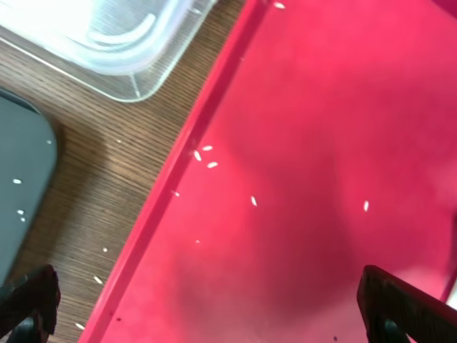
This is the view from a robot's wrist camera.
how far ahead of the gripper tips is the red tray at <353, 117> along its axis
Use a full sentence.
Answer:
In the gripper's forward direction, the gap from the tips to the red tray at <353, 117> measures 13.5 centimetres.
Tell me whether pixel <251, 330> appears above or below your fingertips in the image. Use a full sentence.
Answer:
Pixel <251, 330> appears below the fingertips in the image.
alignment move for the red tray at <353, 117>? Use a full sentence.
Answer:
Getting the TCP in line with the red tray at <353, 117> takes 9.8 centimetres to the right and 1.3 centimetres up.
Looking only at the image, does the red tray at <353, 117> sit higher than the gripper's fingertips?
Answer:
Yes.
